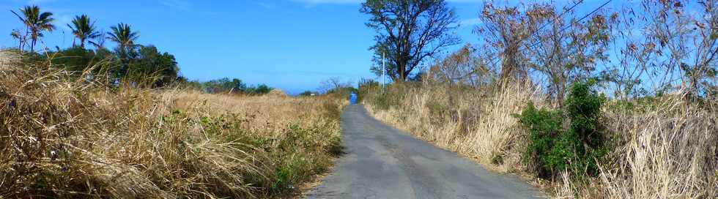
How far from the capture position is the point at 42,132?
4.04 meters

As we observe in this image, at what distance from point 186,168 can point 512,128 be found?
6.59 metres

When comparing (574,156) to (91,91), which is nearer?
(91,91)

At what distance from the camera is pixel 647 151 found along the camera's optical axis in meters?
5.96

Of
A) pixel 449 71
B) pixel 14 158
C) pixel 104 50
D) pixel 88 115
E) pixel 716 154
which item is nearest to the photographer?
pixel 14 158

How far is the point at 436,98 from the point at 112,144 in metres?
12.5

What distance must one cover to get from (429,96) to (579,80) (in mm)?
8766

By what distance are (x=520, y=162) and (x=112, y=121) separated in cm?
662

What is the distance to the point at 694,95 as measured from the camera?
6867mm

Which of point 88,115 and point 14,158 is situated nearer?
point 14,158

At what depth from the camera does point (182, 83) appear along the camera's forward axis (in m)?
8.02

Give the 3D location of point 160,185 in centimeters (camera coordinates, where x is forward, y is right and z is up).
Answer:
(507, -191, -83)

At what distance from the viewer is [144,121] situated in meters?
5.37

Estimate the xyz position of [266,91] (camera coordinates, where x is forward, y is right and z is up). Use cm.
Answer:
(6775, -1194, 109)

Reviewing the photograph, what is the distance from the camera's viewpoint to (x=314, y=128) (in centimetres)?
1138

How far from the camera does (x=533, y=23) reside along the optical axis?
10.3 m

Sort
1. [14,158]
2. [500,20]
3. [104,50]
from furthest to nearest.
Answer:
1. [500,20]
2. [104,50]
3. [14,158]

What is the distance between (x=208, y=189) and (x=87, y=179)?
1.61m

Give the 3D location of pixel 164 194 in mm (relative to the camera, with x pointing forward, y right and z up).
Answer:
(4938, -1826, -891)

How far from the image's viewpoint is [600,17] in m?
8.50

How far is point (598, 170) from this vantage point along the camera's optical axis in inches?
273

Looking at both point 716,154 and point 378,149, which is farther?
point 378,149

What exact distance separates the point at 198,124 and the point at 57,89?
2.08m
